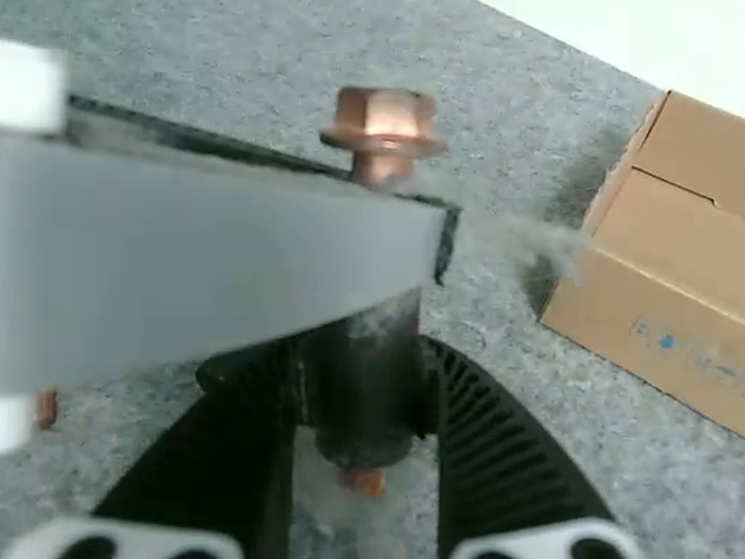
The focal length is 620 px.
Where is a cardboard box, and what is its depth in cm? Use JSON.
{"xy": [722, 206], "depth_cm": 34.9}
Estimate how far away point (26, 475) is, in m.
0.189
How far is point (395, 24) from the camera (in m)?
0.461
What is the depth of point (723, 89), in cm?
42.7
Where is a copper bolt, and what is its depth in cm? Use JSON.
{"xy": [380, 123], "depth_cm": 9.5}
